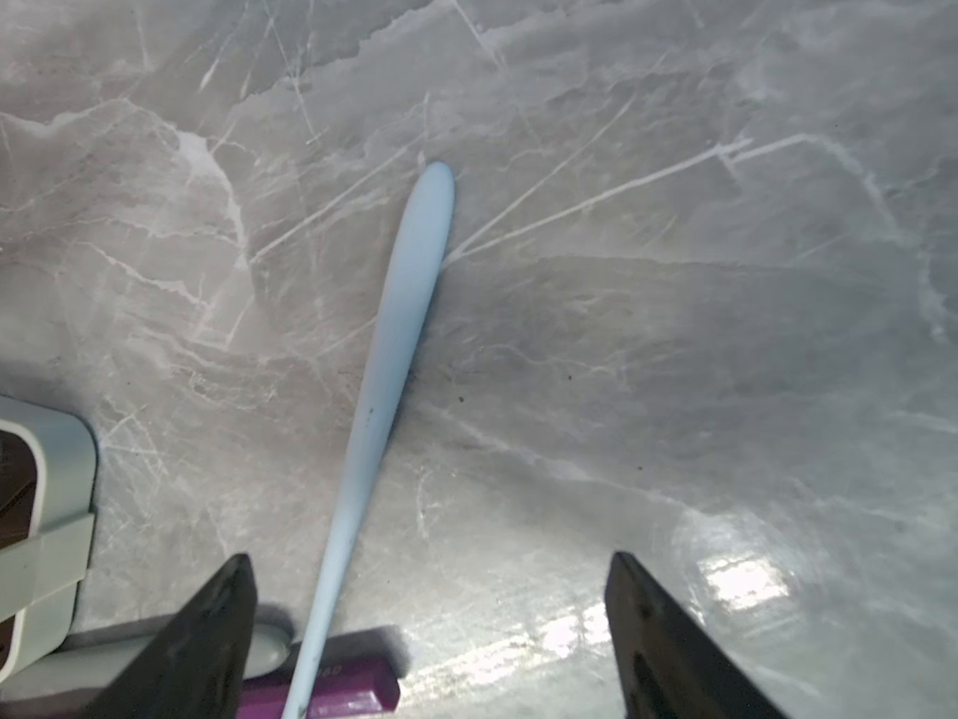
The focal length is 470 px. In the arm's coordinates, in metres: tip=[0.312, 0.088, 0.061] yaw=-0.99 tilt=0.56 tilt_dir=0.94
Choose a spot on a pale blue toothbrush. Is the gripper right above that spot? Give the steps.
Pale blue toothbrush: pixel (392, 372)
Spot straight below the gripper: (469, 497)
Gap right in the picture ≈ -0.024 m
Gap up in the picture ≈ 0.035 m
Picture right, in the arm's axes = (cos(yaw), sin(yaw)) = (cos(-0.99), sin(-0.99)) = (0.549, -0.836)
Picture up, in the arm's axes = (-sin(yaw), cos(yaw)) = (0.836, 0.549)
Move = gap right × picture right + gap up × picture up = -0.024 × (0.549, -0.836) + 0.035 × (0.836, 0.549) = (0.016, 0.039) m
Target = tip + move = (0.312, 0.088) + (0.016, 0.039) = (0.328, 0.127) m
Length of the move = √(0.016² + 0.039²) = 0.042 m
Lined up (within 0.02 m)? 0.042 ≥ 0.02, so no
